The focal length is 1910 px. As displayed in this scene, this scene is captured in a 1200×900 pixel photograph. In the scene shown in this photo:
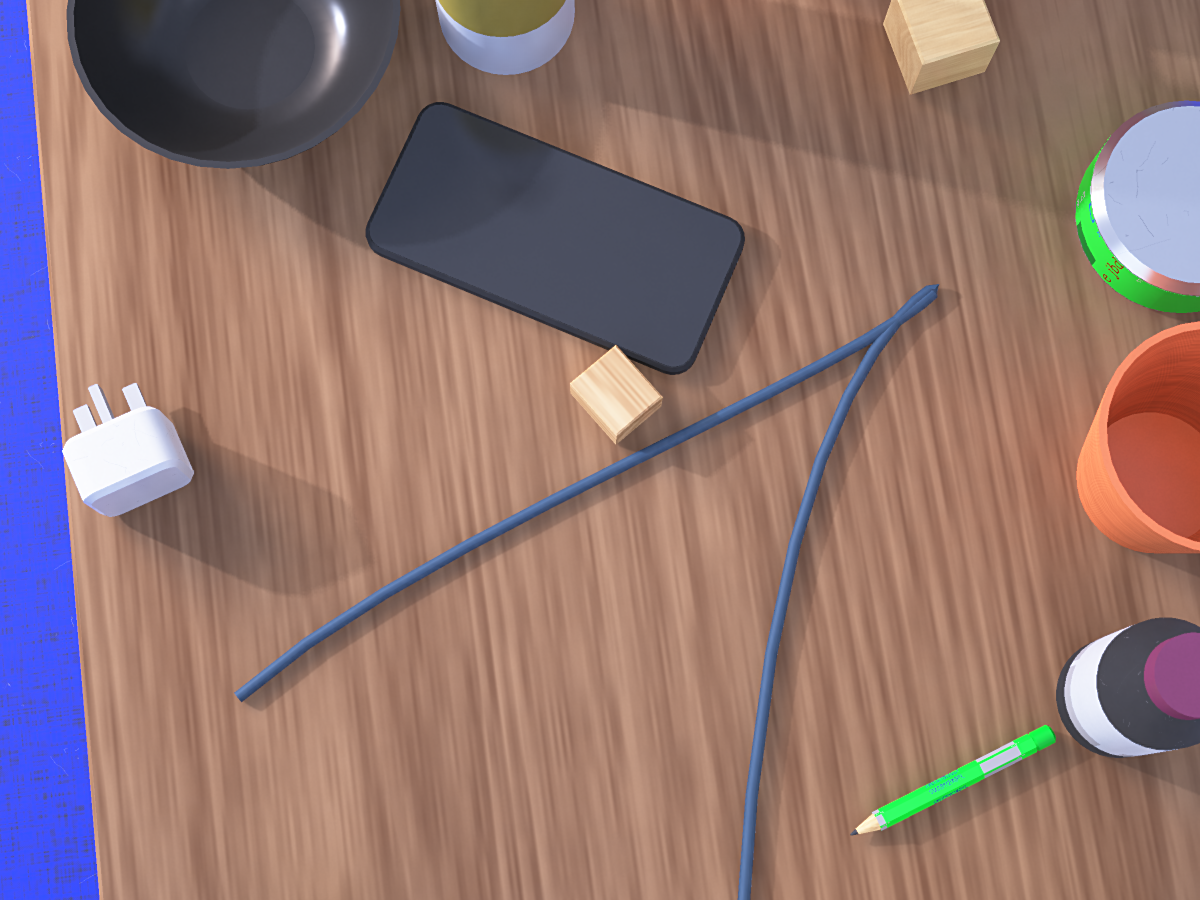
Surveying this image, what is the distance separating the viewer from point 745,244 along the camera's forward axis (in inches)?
32.23

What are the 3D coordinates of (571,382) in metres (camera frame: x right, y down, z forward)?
(-0.012, -0.028, 0.787)

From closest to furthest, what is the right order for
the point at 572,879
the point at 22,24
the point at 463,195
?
the point at 572,879
the point at 463,195
the point at 22,24

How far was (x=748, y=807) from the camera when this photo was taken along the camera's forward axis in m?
0.77

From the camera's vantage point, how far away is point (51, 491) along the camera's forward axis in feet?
5.32

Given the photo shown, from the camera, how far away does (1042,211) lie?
0.82m

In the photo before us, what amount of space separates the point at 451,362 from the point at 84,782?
90.1 cm

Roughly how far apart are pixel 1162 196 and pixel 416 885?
1.360 ft

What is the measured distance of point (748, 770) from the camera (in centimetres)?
77.3

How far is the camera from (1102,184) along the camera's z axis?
78.8 cm

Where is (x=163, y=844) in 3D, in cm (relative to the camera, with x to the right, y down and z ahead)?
(-17.6, 15.9, 76.7)

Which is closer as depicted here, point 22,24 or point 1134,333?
point 1134,333

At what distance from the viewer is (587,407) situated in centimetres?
79.3

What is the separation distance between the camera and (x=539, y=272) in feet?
2.65

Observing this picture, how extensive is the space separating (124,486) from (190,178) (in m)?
0.15

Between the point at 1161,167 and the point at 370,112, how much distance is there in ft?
1.10

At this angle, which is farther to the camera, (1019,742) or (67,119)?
(67,119)
